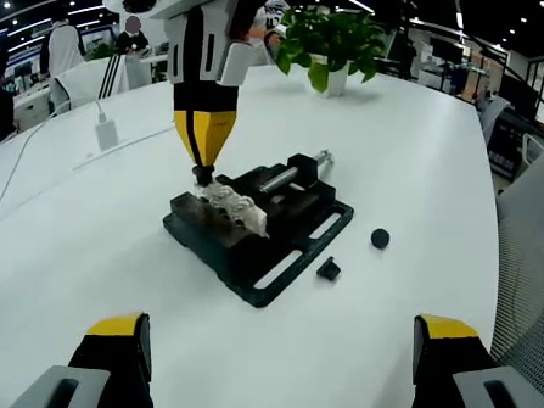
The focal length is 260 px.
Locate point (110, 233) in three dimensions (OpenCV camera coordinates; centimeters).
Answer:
(-16.8, 2.9, 22.8)

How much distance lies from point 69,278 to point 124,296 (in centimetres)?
6.9

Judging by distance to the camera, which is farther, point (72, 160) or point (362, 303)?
point (72, 160)

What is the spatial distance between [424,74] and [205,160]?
16.957 feet

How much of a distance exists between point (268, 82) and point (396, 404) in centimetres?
98.1

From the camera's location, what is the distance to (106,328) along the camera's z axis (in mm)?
70

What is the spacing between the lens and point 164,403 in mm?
112

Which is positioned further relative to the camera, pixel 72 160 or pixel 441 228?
pixel 72 160

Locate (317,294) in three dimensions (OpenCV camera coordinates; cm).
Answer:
(3.4, 6.9, 18.7)

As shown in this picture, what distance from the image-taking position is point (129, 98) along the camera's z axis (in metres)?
0.748

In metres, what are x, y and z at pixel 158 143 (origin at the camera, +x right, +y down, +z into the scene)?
(-0.198, -0.107, 0.411)

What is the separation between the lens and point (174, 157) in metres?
0.365

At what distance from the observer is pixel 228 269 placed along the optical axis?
179 millimetres

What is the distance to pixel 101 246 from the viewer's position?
0.698 feet

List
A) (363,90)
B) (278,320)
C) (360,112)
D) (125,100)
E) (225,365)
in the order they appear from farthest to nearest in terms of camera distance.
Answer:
(363,90), (125,100), (360,112), (278,320), (225,365)

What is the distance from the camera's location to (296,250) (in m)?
0.224

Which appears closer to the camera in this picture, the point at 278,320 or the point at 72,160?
the point at 278,320

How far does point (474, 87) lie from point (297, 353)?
550.6 cm

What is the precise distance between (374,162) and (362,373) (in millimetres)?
317

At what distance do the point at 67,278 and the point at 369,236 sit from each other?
296 mm

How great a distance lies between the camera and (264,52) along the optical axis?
144.2 centimetres

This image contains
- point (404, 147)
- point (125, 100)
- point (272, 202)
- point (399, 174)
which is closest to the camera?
point (272, 202)

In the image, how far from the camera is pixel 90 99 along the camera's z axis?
2.607ft
